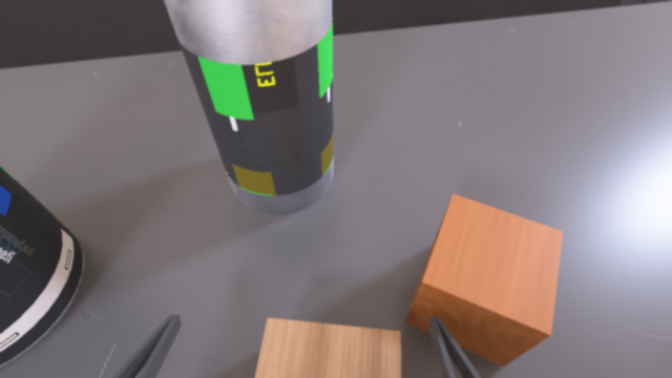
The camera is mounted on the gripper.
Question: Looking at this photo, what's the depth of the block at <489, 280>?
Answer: roughly 114 mm

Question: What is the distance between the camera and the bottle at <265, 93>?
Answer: roughly 119 mm

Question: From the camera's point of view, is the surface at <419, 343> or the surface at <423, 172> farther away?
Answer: the surface at <423, 172>

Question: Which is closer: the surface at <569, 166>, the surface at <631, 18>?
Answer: the surface at <569, 166>

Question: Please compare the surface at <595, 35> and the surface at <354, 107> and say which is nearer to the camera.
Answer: the surface at <354, 107>

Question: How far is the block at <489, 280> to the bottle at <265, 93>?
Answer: roughly 91 mm

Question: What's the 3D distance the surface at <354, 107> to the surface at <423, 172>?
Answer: roughly 60 mm

